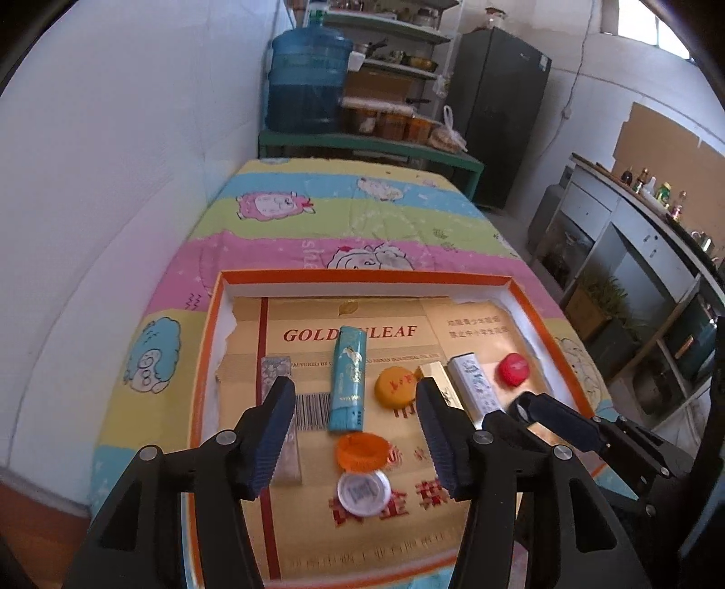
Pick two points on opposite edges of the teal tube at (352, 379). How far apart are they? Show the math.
Physical span ~ 2.1 cm
Edge pixels: (332, 378), (364, 380)
Span in pixels = sqrt((364 - 332)**2 + (380 - 378)**2) = 32 px
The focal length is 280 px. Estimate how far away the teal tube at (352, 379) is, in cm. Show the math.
Distance = focal length * physical span / span in pixels = 280 * 2.1 / 32 = 18.4 cm
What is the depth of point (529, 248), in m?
1.57
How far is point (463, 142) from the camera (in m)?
0.90
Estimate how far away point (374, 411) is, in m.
0.18
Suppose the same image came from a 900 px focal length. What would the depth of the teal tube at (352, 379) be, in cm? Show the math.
Distance = focal length * physical span / span in pixels = 900 * 2.1 / 32 = 59.1 cm
